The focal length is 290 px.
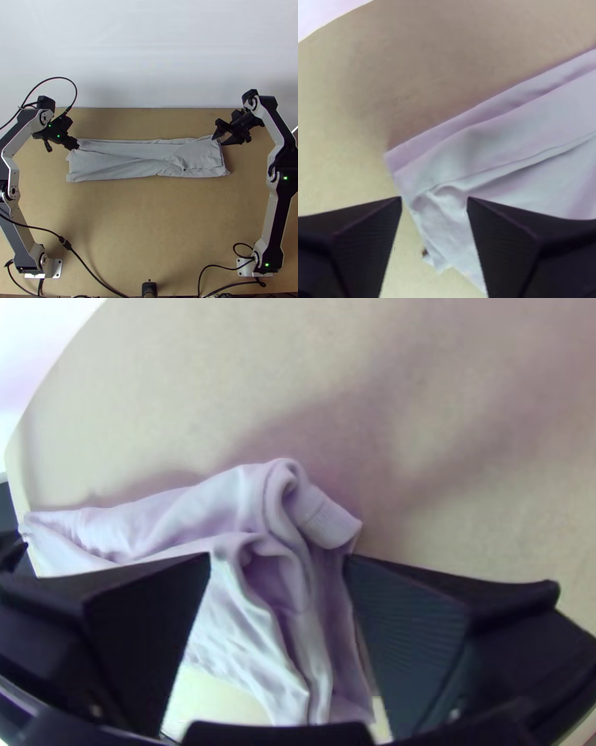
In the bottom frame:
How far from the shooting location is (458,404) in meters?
0.096

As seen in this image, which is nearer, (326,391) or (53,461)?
(326,391)

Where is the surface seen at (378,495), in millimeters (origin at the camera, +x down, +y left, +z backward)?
(-11, -36, -124)

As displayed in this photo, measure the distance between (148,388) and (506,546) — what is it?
22.7cm

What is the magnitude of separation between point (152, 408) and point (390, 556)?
16.8cm

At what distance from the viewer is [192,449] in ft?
0.512

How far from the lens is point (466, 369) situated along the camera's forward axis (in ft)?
0.292

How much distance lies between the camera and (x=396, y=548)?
0.130m

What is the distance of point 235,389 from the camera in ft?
0.432

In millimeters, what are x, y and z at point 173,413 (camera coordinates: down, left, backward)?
(-65, 75, -152)

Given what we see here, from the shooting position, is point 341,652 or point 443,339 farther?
point 341,652

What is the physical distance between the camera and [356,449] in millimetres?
120

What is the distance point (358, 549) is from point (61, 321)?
1.114ft

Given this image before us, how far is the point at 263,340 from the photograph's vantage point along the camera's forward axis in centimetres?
11.6

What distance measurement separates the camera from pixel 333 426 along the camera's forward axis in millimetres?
121

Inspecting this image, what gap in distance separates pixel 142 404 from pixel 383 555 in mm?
177

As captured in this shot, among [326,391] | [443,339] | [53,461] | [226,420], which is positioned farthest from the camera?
[53,461]

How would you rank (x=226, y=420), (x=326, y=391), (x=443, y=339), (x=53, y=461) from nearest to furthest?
(x=443, y=339)
(x=326, y=391)
(x=226, y=420)
(x=53, y=461)

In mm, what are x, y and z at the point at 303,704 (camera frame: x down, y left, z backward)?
(117, -6, -155)

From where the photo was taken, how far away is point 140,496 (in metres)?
0.193

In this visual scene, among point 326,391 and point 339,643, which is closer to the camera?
point 326,391

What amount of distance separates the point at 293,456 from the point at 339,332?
62 millimetres

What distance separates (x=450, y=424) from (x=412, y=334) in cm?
4.0
